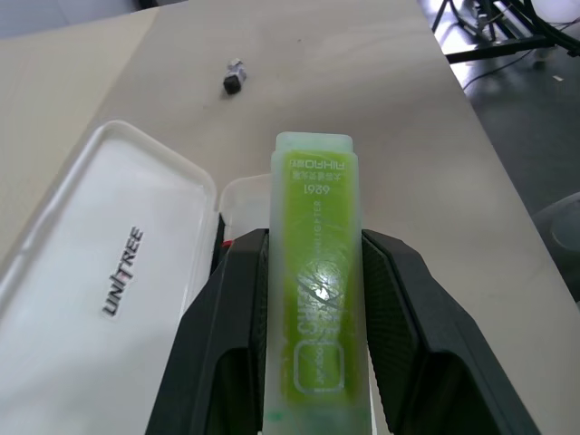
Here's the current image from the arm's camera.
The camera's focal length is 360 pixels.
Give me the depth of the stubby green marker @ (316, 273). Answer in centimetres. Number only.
8.9
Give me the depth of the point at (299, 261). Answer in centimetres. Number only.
9.1
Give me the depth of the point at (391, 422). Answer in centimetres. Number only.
7.3
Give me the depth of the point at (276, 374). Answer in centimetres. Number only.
8.3
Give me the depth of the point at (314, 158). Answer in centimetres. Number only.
10.3
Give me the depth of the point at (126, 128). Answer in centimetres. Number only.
22.5
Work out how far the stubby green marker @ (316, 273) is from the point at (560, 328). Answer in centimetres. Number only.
15.3
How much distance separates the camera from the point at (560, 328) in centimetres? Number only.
16.9
